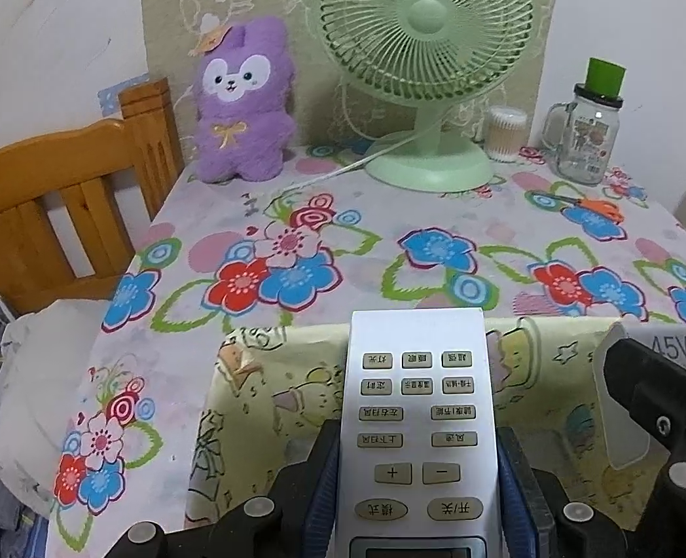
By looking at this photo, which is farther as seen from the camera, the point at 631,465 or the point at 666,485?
the point at 631,465

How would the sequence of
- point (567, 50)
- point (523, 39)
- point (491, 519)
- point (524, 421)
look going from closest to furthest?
point (491, 519), point (524, 421), point (523, 39), point (567, 50)

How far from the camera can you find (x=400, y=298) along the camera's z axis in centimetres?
32.5

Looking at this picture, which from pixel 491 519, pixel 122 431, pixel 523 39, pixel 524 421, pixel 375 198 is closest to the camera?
pixel 491 519

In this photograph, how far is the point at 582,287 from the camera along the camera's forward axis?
1.072ft

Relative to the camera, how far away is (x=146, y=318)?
1.075 feet

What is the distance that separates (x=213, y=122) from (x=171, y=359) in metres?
0.312

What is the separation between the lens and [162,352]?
0.296 meters

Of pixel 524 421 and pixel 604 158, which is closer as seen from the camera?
pixel 524 421

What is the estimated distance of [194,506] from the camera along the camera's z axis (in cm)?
11.3

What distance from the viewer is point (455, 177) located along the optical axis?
1.525ft

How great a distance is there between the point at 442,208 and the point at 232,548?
0.417m

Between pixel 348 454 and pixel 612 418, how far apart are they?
0.084 meters

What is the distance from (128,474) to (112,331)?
0.142 metres

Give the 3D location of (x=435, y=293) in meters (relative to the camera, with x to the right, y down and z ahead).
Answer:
(0.076, 0.011, 0.326)

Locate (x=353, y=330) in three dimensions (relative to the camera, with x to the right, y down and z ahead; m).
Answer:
(0.003, 0.016, 0.128)

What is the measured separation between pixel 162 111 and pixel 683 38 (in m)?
0.869

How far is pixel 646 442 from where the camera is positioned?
8.2 cm

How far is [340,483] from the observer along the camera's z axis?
0.096 meters

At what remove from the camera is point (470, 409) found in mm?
103

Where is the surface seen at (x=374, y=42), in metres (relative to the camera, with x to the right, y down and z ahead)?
(0.020, -0.227, 0.338)

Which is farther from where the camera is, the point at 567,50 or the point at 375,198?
the point at 567,50

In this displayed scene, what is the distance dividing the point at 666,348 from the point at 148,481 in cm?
28.1
